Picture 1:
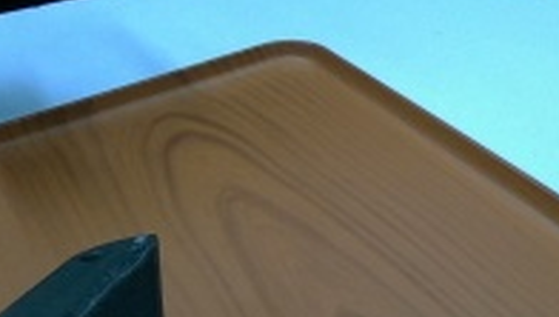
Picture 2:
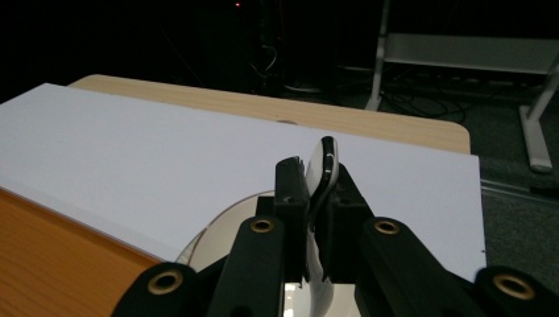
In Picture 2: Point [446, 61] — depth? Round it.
1.42 meters

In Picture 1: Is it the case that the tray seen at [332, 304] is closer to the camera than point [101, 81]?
Yes

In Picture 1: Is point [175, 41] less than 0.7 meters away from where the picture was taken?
Yes

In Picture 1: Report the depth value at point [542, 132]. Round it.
0.35 meters

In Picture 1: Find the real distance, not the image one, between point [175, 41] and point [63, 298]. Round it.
0.44 meters

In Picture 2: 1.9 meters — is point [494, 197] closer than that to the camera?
Yes

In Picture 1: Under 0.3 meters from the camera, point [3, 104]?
No

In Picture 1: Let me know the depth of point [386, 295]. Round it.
0.26 meters

